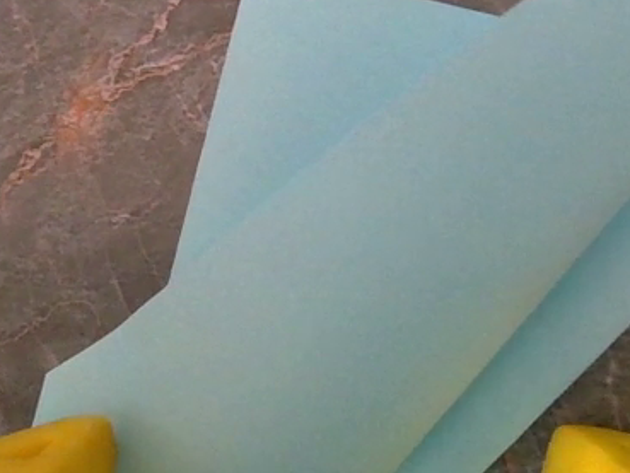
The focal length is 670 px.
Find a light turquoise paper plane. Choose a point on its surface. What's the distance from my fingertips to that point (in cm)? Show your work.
Where the fingertips would meet: pixel (339, 448), depth ≈ 9.3 cm
Light turquoise paper plane: pixel (415, 164), depth ≈ 9.0 cm
Forward = object depth - fingertip depth = 9.0 - 9.3 = -0.3 cm
Right of the fingertips ≈ 1.0 cm
Down from the fingertips ≈ -4.0 cm
Total distance = sqrt(forward^2 + right^2 + down^2) = sqrt((-0.3)^2 + 1.0^2 + (-4.0)^2) = 4.1 cm
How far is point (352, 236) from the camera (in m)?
0.091
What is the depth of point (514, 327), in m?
0.086
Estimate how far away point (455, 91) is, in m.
0.089
